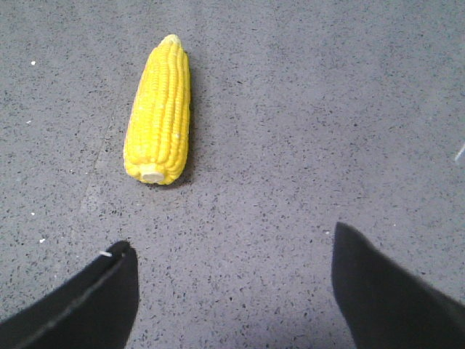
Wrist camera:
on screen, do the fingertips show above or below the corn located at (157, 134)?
below
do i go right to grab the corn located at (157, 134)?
no
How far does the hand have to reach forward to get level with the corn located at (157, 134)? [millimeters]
174 millimeters
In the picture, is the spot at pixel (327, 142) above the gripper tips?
yes
